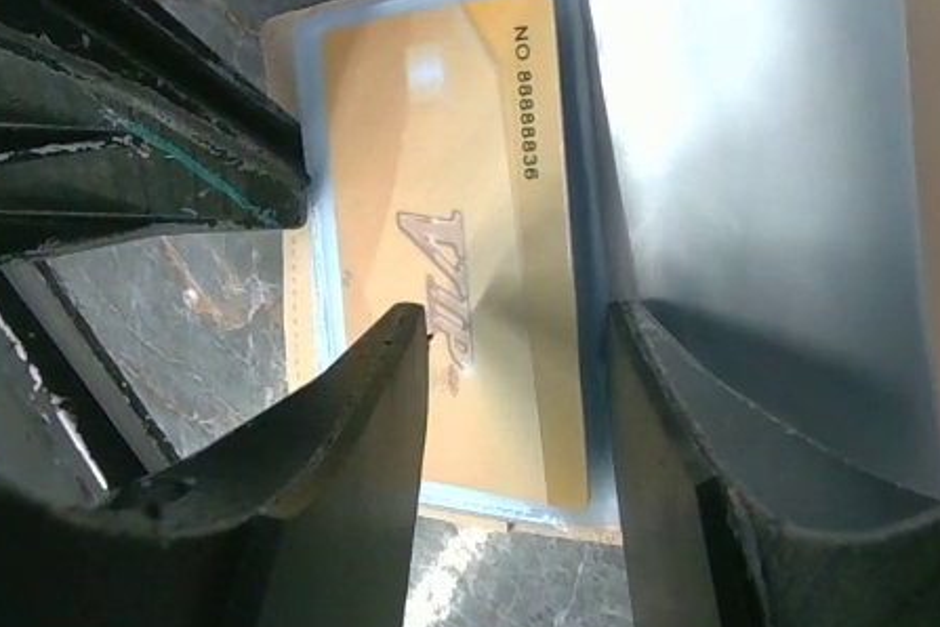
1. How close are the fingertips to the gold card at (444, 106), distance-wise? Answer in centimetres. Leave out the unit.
4
